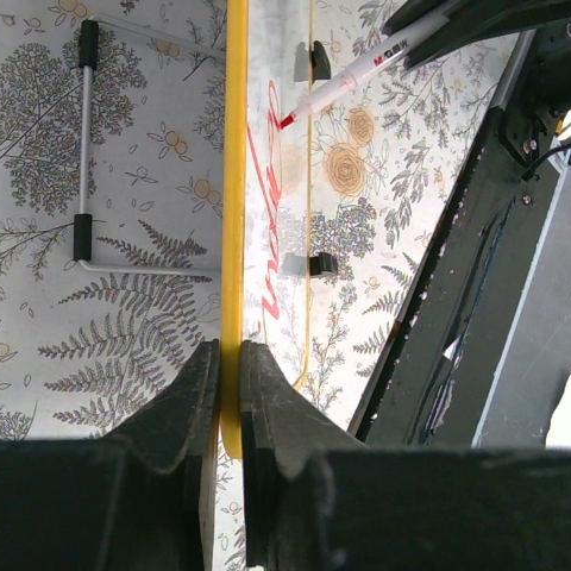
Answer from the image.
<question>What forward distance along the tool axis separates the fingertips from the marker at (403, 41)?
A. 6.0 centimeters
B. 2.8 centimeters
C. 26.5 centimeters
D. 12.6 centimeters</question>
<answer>D.</answer>
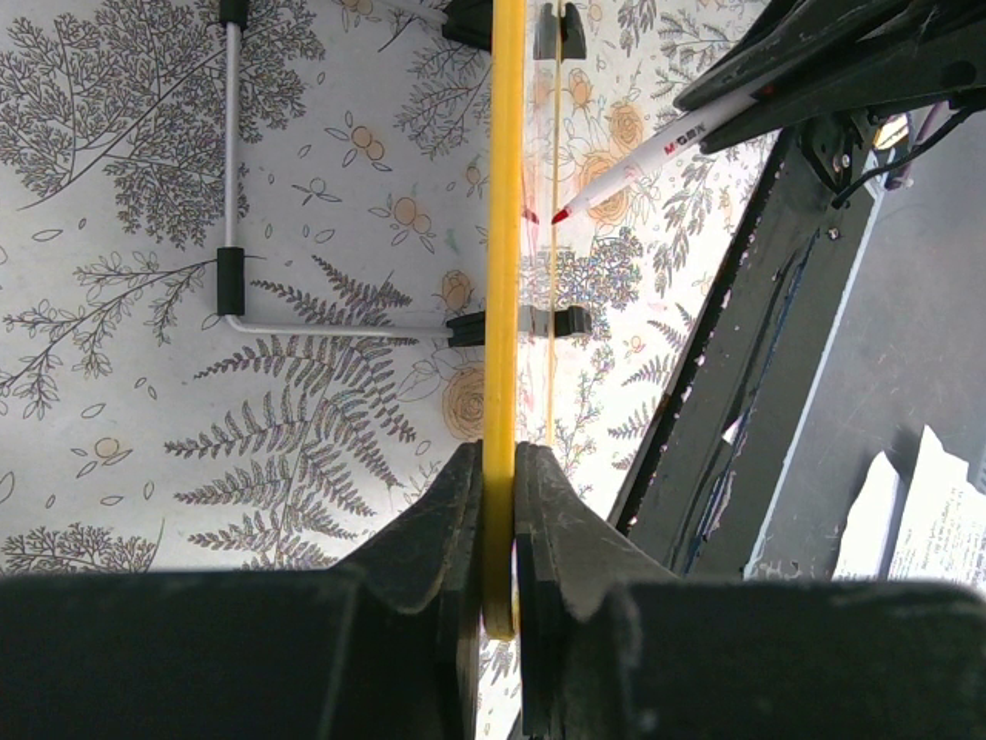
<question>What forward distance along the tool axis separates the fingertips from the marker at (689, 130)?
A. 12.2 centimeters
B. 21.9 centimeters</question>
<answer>A.</answer>
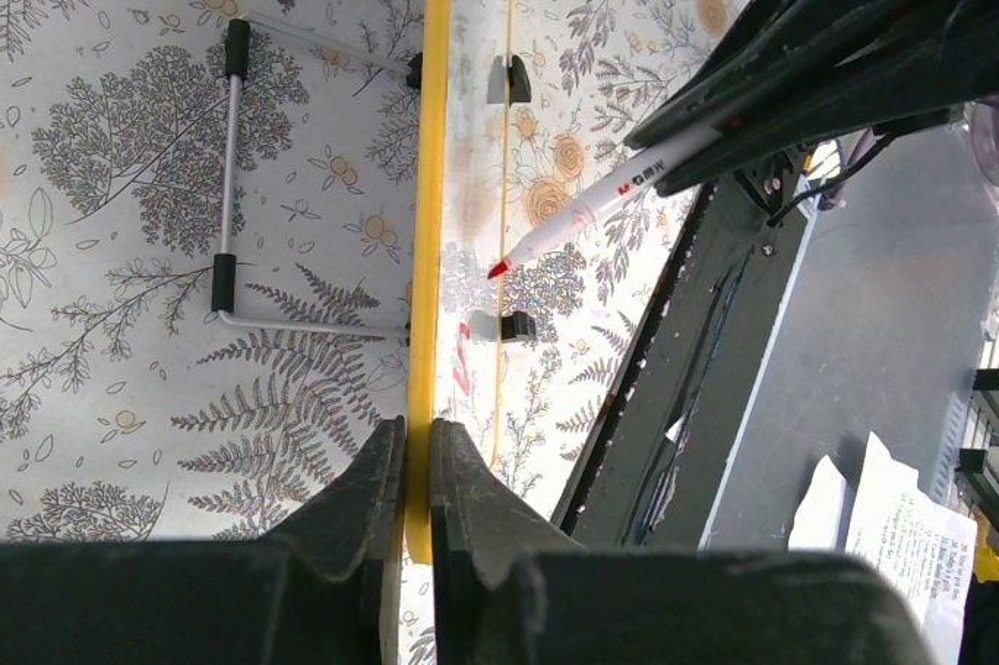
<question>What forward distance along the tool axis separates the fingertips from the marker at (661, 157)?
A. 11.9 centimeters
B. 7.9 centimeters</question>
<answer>B.</answer>
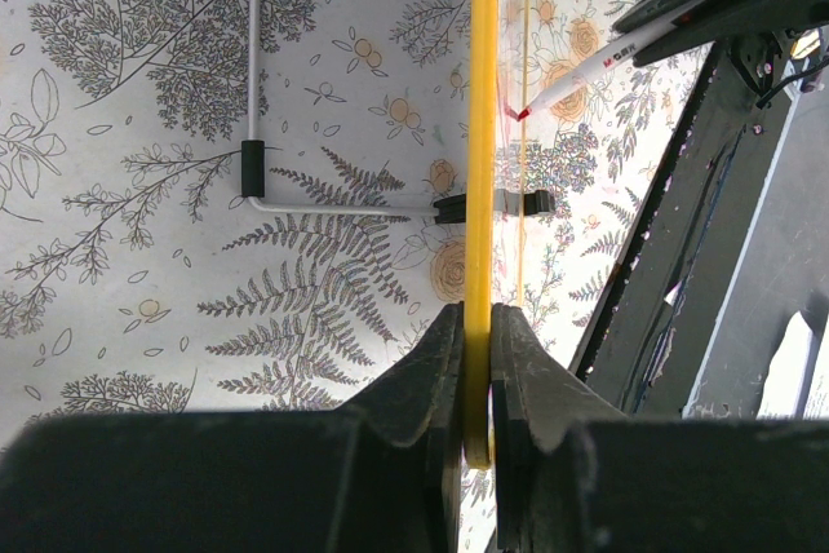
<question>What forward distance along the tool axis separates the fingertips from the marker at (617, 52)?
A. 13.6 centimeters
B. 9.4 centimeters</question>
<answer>A.</answer>
